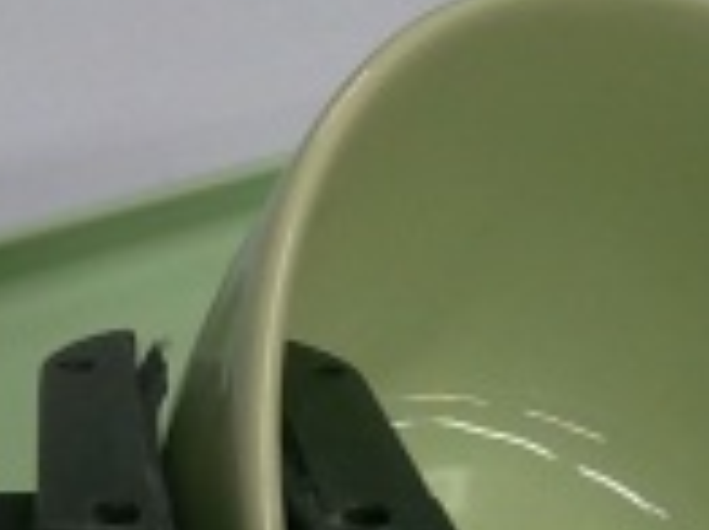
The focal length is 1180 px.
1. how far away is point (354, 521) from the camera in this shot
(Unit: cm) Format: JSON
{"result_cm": 7.3}
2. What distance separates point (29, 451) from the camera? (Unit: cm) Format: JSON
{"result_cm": 19.1}
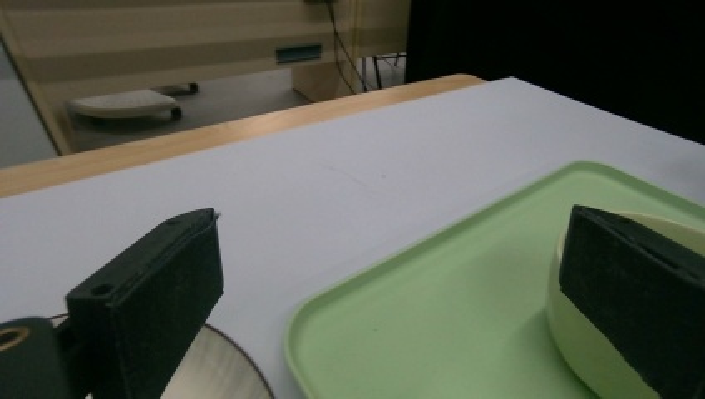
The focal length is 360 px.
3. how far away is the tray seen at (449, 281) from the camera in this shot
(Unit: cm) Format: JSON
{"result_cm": 24.5}
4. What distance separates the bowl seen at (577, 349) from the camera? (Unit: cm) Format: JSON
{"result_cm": 18.0}
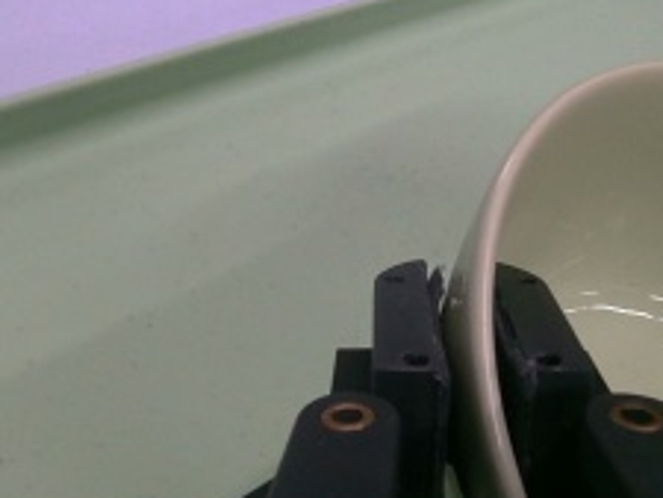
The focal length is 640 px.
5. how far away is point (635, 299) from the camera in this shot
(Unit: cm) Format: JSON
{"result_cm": 15.0}
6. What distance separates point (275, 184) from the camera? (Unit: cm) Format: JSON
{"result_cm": 15.8}
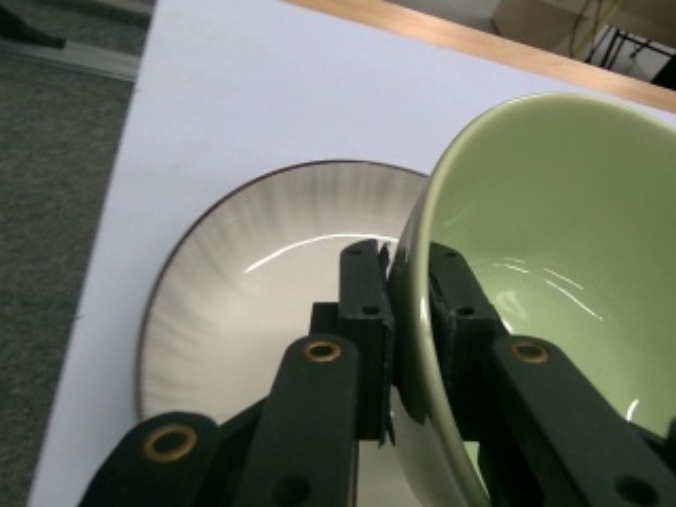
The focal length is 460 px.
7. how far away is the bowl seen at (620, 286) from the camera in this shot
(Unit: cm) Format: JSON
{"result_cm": 14.3}
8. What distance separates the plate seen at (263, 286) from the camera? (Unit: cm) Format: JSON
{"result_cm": 17.8}
